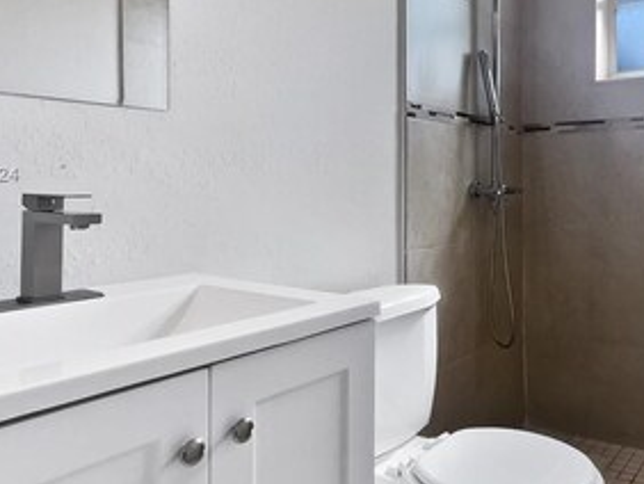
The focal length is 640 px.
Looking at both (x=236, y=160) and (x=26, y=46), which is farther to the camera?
(x=236, y=160)

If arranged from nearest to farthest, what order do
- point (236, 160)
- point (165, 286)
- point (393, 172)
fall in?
point (165, 286)
point (236, 160)
point (393, 172)

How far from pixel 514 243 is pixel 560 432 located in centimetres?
75

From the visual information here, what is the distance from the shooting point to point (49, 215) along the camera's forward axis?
41.1 inches

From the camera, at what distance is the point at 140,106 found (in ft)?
4.19

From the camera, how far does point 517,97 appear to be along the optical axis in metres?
2.40

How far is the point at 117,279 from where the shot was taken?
1.27 meters

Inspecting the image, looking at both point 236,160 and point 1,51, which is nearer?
point 1,51

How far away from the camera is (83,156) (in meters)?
1.22

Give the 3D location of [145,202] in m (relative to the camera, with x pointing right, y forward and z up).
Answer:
(-0.32, 1.30, 0.08)

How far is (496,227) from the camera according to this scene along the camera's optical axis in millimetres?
2301

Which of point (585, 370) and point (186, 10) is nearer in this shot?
point (186, 10)

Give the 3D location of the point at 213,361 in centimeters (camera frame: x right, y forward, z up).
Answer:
(-11, 79, -13)

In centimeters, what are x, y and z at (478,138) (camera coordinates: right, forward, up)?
(56, 220, 37)

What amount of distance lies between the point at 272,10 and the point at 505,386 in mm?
1624

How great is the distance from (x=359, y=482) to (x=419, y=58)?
1.33m

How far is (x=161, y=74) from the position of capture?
1298mm

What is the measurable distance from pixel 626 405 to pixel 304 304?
1.77 m

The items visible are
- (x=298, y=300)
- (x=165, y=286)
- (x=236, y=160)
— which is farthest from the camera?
(x=236, y=160)

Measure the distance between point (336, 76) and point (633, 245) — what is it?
4.21 feet

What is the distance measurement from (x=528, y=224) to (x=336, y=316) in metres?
1.74

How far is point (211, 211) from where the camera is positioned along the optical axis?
1.40 meters

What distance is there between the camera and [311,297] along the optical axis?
1031 mm
